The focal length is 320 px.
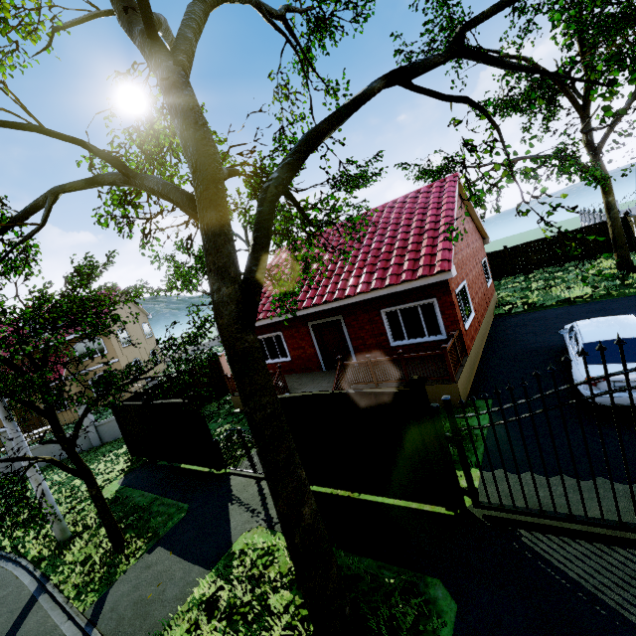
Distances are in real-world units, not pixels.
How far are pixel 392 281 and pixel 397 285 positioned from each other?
232mm

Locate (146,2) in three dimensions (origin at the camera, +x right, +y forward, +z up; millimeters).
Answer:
(-2111, 3916, 3885)

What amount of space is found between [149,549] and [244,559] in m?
2.93

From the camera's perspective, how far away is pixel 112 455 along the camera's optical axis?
14.6 meters

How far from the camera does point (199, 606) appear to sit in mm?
5711

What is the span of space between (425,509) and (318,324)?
8.24 metres

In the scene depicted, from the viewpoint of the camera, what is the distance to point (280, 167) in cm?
421

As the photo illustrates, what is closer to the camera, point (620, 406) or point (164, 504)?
point (620, 406)

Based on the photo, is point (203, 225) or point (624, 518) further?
point (624, 518)

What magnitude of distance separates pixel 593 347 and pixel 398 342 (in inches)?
210

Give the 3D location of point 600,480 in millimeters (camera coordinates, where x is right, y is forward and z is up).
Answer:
(4838, 5441, -2780)

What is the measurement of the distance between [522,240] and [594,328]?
177ft

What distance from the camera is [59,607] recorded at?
22.5 ft

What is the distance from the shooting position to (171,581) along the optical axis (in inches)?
254

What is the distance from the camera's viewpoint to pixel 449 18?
12.3m

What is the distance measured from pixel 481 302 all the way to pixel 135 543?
14.7 m

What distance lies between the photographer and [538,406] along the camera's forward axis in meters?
7.85

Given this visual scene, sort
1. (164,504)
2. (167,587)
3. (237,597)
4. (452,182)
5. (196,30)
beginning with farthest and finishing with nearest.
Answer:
(452,182) > (164,504) > (167,587) > (237,597) > (196,30)

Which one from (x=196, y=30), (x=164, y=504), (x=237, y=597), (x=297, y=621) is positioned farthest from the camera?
(x=164, y=504)

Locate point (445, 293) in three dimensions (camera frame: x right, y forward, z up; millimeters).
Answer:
(4097, 10203, 781)

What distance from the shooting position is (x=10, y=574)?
28.0ft

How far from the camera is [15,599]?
7.52 m

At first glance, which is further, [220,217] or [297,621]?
[297,621]
